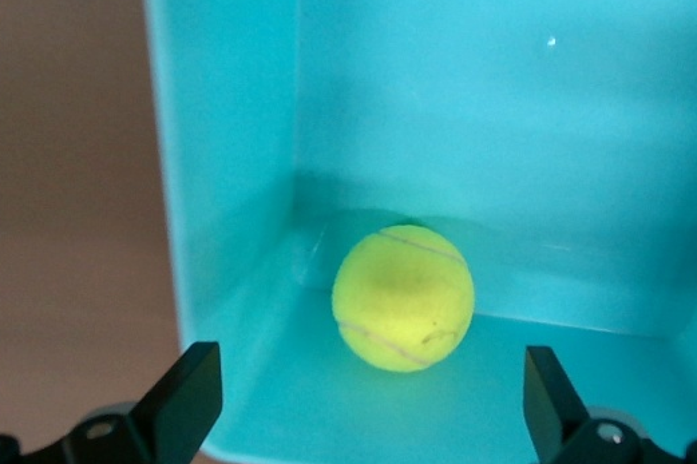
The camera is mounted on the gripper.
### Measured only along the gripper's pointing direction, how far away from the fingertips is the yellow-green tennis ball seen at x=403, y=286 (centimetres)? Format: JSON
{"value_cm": 4.4}

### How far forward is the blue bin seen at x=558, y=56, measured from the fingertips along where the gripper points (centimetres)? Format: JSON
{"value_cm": 6.8}

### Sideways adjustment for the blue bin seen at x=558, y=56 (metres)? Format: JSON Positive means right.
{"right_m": 0.074}

